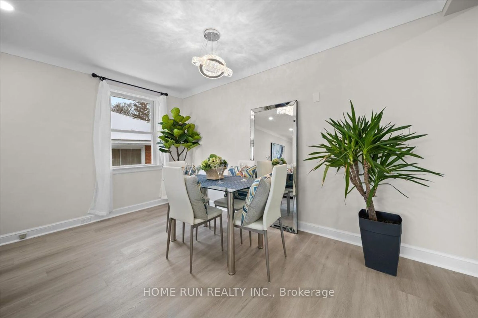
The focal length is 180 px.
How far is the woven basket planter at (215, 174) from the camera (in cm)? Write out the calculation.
Edges: (205, 171), (225, 169)
True size ≈ 26.5 cm
Apparent size = √((225 − 205)² + (171 − 169)²) = 20 px
Depth = focal length × true size ÷ apparent size = 180 × 26.5 ÷ 20 = 238.5 cm
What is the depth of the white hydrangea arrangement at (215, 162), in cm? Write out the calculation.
Edges: (200, 166), (227, 162)
True size ≈ 35.1 cm
Apparent size = √((227 − 200)² + (166 − 162)²) = 27 px
Depth = focal length × true size ÷ apparent size = 180 × 35.1 ÷ 27 = 234.0 cm
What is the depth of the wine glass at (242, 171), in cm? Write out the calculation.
Edges: (244, 161), (243, 178)
True size ≈ 24.8 cm
Apparent size = √((244 − 243)² + (178 − 161)²) = 17 px
Depth = focal length × true size ÷ apparent size = 180 × 24.8 ÷ 17 = 262.6 cm
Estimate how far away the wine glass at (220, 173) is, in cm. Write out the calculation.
Edges: (217, 167), (221, 182)
True size ≈ 19.8 cm
Apparent size = √((221 − 217)² + (182 − 167)²) = 16 px
Depth = focal length × true size ÷ apparent size = 180 × 19.8 ÷ 16 = 222.8 cm
